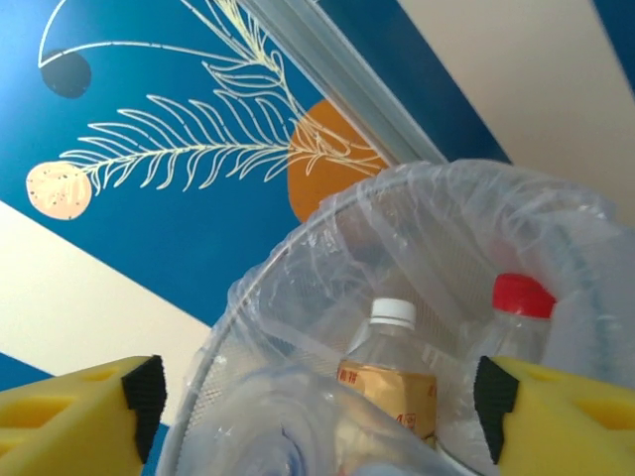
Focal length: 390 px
What is the 3D position of the bottle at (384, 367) relative to the camera, given as x, y, z in inches with axes x right, y down, z forward?
1.7, 3.1, 9.3

